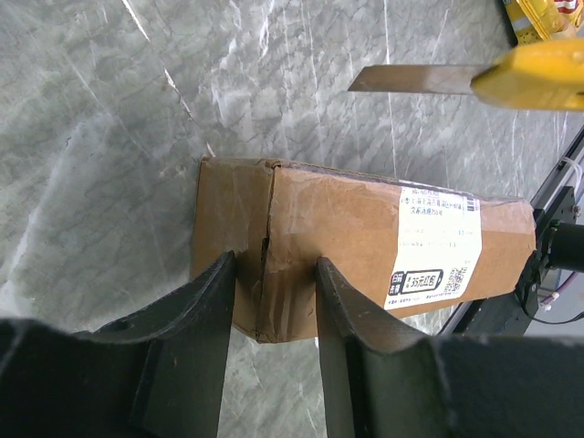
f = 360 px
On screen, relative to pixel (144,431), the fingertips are higher.
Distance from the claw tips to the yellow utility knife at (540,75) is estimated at 109 millimetres.
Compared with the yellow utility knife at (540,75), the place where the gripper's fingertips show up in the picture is lower.
